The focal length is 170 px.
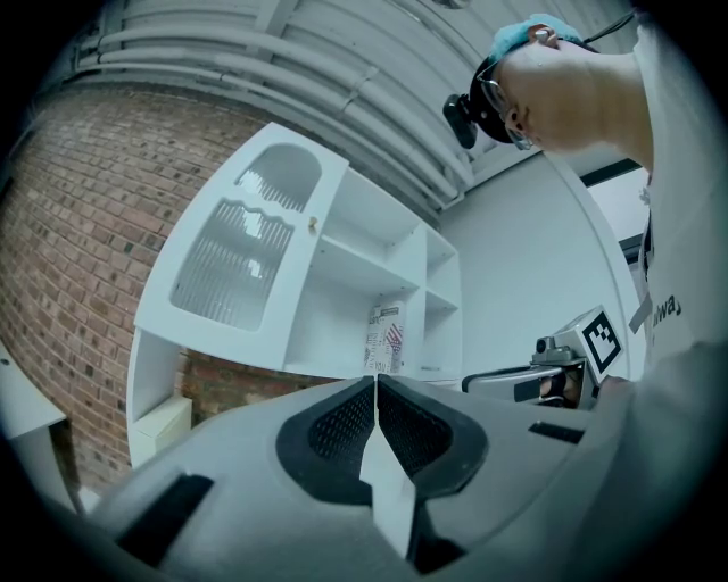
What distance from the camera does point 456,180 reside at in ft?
3.731

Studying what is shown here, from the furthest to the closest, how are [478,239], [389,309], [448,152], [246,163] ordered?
[478,239]
[448,152]
[389,309]
[246,163]

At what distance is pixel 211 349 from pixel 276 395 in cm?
39.6

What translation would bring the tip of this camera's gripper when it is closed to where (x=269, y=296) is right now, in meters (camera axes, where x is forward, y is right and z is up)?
(0.194, -0.196, 0.040)

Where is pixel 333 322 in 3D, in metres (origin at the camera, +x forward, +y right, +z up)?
(0.635, -0.128, -0.125)

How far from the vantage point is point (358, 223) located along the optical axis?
2.586 feet

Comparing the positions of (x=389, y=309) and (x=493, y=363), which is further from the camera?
(x=493, y=363)

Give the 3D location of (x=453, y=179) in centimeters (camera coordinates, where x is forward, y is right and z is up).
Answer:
(115.2, 67.2, 87.1)

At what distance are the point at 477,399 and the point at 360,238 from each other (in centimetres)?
79.8

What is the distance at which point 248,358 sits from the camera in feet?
0.839

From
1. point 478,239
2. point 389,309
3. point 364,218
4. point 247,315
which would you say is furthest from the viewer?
point 478,239

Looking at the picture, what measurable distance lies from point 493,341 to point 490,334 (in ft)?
0.137

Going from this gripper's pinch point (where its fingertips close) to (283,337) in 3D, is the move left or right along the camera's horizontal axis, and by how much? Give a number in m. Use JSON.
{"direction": "left", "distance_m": 0.166}

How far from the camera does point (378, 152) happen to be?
98.7 cm

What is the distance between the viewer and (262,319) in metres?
0.286

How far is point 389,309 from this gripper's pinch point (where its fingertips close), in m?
0.530

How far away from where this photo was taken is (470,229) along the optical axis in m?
1.200

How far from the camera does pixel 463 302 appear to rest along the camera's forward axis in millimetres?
1078

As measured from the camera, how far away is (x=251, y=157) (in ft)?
1.077

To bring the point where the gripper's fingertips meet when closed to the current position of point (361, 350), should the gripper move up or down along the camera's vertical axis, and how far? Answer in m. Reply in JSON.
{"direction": "down", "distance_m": 0.195}

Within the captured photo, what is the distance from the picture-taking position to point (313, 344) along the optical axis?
1.881 ft

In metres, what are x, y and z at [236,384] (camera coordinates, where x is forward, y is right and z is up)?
(0.446, -0.435, -0.316)

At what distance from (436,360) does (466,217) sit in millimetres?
1166

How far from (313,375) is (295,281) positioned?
0.651 feet

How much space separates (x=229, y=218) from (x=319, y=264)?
0.297 metres

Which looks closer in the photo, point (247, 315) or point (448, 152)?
point (247, 315)

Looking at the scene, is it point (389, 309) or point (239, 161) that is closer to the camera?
point (239, 161)
